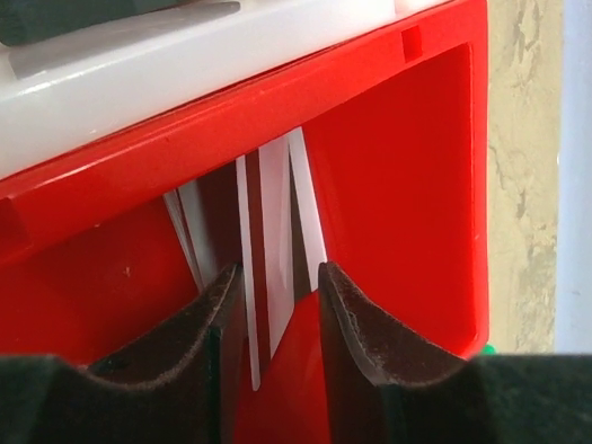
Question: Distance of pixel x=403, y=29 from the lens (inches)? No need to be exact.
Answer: 4 inches

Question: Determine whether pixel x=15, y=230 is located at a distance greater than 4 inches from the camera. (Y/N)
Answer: N

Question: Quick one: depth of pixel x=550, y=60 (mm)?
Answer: 354 millimeters

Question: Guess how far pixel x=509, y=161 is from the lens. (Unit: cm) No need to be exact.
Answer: 34 centimeters

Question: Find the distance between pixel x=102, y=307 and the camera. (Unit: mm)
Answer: 152 millimeters

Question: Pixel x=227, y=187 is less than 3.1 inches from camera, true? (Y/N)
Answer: N

